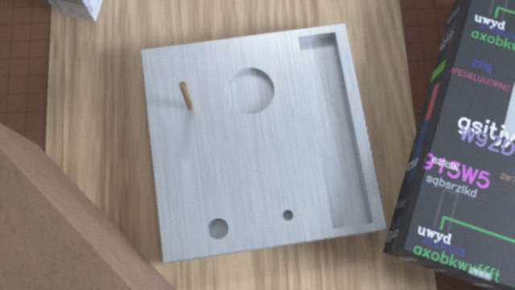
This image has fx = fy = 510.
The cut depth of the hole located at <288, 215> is 1.2 cm.
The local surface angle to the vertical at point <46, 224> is 90 degrees.
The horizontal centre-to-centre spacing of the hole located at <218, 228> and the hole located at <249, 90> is 9.8 cm.
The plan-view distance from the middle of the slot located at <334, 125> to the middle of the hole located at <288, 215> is 7.0 cm.
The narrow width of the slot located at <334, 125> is 2.7 cm.
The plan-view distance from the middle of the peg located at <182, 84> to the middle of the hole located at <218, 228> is 8.6 cm.
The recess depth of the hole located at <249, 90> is 0.5 cm.
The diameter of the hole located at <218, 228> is 1.4 cm.
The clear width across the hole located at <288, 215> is 0.7 cm.
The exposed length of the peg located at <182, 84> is 4.5 cm.
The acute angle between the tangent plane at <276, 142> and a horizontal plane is 0 degrees.
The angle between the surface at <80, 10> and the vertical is 0 degrees.
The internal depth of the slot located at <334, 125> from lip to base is 0.9 cm.
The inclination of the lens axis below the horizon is 76 degrees.
